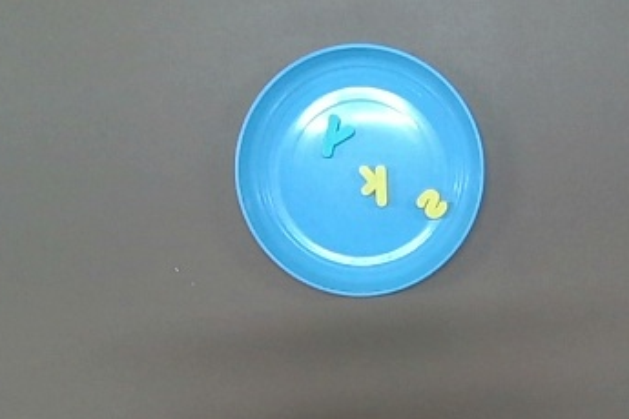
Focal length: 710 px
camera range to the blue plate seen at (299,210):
581mm
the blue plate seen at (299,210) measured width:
199mm
